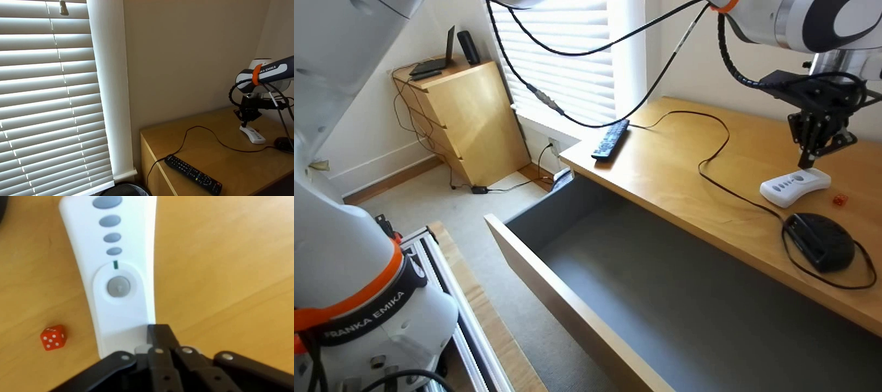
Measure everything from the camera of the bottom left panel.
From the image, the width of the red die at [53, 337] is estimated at 0.8 inches.
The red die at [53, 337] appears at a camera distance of 7.8 inches.
